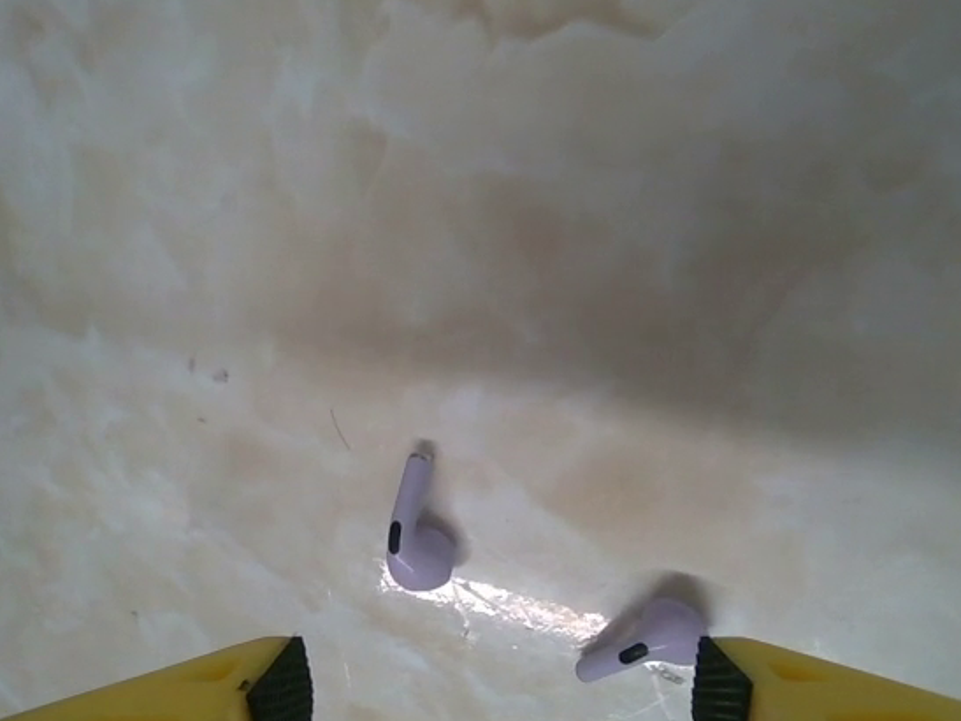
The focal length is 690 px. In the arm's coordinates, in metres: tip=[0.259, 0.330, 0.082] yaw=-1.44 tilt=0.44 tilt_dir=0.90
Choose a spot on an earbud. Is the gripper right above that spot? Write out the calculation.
Earbud: pixel (422, 553)
Where the gripper would land: (597, 522)
Offset right in the image ≈ -0.040 m
Offset up in the image ≈ -0.009 m
Image right, in the arm's axes = (cos(yaw), sin(yaw)) = (cos(-1.44), sin(-1.44)) = (0.130, -0.991)
Image up, in the arm's axes = (-sin(yaw), cos(yaw)) = (0.991, 0.130)
Move = offset right * image right + offset up * image up = -0.040 * (0.130, -0.991) + (-0.009) * (0.991, 0.130) = (-0.014, 0.038) m
New position = tip + move = (0.259, 0.330) + (-0.014, 0.038) = (0.245, 0.368) m
Distance to move = sqrt((-0.014)^2 + 0.038^2) = 0.040 m
Lined up (within 0.02 m)? 0.040 >= 0.02, so no
